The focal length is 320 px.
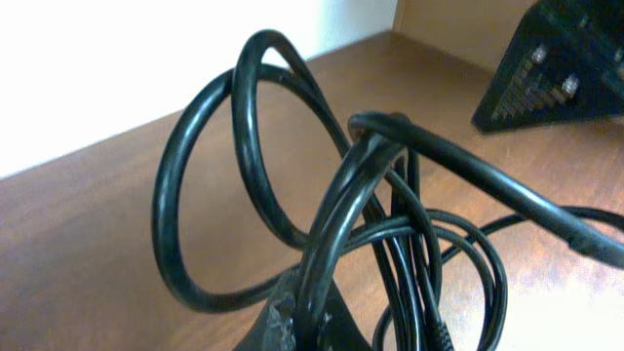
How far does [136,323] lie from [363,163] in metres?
0.37

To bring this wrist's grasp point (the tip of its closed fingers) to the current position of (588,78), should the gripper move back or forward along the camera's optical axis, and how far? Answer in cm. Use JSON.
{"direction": "forward", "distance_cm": 5.3}

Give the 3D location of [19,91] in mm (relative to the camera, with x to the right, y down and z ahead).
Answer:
(-405, -118, 434)

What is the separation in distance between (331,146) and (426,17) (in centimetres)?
55.4

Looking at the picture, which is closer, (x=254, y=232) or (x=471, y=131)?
(x=254, y=232)

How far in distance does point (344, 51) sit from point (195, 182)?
54.5cm

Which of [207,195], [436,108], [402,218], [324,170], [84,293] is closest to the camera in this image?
[402,218]

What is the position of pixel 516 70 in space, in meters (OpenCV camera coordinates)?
(0.113, -0.059, 0.174)

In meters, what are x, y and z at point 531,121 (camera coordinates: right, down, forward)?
(0.126, -0.031, 0.180)

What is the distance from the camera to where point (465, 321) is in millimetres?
356

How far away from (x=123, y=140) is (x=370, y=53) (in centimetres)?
61.2

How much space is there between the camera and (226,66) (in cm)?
63.5

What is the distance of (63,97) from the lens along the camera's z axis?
1.552 feet

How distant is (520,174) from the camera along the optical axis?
20.73 inches

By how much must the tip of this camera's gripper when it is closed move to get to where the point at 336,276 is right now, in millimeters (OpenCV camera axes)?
(31, 89, 292)

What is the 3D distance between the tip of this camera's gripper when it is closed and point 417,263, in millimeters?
60

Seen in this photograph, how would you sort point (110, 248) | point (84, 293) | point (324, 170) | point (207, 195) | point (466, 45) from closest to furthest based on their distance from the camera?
point (84, 293) → point (110, 248) → point (207, 195) → point (324, 170) → point (466, 45)

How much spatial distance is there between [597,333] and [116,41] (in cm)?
73.9

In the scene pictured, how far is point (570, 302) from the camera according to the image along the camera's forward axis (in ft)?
1.24

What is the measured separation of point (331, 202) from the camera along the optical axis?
0.08m

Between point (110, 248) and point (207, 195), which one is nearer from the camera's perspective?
point (110, 248)

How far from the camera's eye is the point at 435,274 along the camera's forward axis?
0.451 ft

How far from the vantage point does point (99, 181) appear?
478 mm

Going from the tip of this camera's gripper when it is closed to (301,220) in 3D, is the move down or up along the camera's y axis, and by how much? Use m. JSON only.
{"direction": "down", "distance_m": 0.029}

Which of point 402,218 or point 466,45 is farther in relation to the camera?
point 466,45

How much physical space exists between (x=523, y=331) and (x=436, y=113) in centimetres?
41.7

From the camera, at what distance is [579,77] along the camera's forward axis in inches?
5.94
